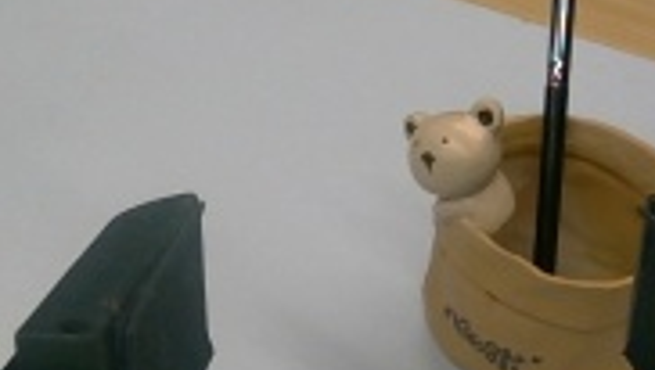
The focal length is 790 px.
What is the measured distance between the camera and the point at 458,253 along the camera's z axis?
0.769ft

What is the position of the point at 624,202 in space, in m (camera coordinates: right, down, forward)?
(0.100, 0.006, 0.261)

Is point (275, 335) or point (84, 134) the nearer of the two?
point (275, 335)

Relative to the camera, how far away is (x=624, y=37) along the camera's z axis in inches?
17.88

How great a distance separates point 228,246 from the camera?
34.2 cm

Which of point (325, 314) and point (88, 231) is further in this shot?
point (88, 231)

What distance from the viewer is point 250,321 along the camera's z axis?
31.0cm

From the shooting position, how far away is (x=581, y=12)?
0.48m

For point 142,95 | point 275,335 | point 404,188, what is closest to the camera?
point 275,335

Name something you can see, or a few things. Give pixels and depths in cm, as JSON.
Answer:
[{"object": "cup", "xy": [545, 307], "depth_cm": 21.8}, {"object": "brush", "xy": [559, 98], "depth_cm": 24.2}]

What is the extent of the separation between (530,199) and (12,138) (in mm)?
278

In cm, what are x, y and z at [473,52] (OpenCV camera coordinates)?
(7.9, -7.2, 42.5)

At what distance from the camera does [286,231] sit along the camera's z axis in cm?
34.4

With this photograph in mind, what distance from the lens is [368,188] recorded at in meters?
0.36

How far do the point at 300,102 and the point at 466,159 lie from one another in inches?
7.87

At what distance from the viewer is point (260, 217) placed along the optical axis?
0.35 meters

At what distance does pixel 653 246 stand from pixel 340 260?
23.9 cm

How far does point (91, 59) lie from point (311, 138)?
0.517ft
